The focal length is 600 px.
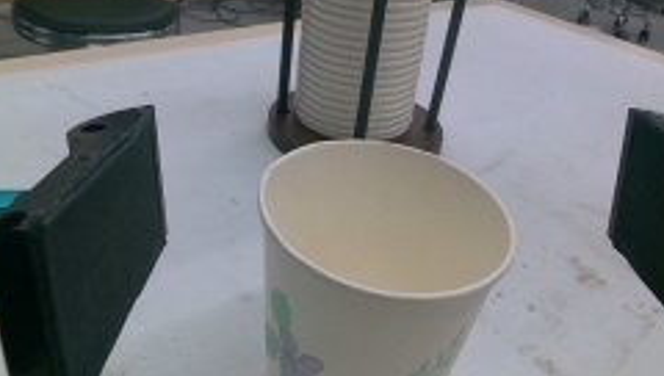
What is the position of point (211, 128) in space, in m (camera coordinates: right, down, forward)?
(-0.072, -0.036, 0.356)

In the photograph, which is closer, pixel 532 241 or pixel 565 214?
pixel 532 241

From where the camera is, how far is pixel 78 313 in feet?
0.25

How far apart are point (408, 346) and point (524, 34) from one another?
0.55 metres

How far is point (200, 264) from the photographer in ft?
0.83

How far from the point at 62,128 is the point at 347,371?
0.25 meters

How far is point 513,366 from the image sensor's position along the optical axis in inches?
9.08

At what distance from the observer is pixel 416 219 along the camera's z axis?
0.634 ft

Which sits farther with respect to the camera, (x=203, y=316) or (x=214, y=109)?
(x=214, y=109)

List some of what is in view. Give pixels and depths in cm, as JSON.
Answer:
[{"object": "cup", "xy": [385, 308], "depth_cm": 13.9}]

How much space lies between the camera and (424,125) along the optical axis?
14.49 inches

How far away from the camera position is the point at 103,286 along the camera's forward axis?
82 millimetres

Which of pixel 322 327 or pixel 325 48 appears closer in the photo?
pixel 322 327

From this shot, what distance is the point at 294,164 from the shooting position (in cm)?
17.8

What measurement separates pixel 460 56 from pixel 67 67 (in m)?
0.33

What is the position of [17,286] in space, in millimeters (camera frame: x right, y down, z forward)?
(-35, 11, 67)

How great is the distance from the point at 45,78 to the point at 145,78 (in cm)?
6.2

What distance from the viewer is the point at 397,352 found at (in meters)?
0.15
